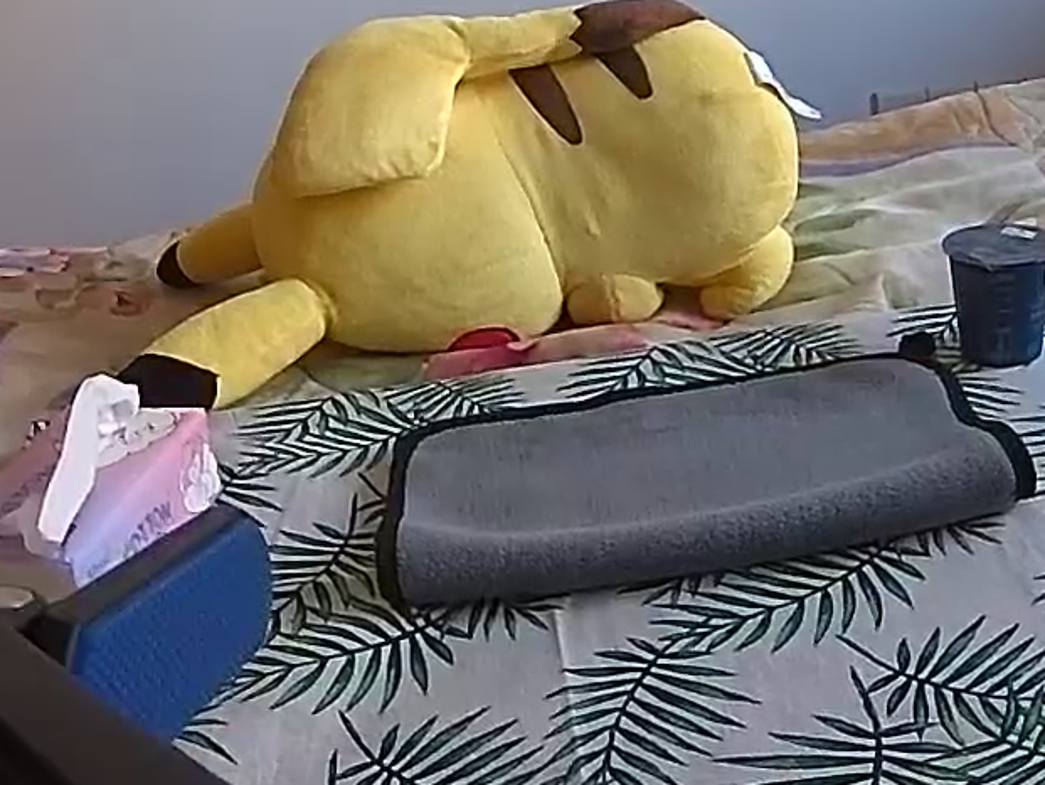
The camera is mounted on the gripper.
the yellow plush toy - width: 229 mm
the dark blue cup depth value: 689 mm
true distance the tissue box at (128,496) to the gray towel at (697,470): 274 mm
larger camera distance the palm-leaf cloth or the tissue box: the tissue box
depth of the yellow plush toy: 839 mm
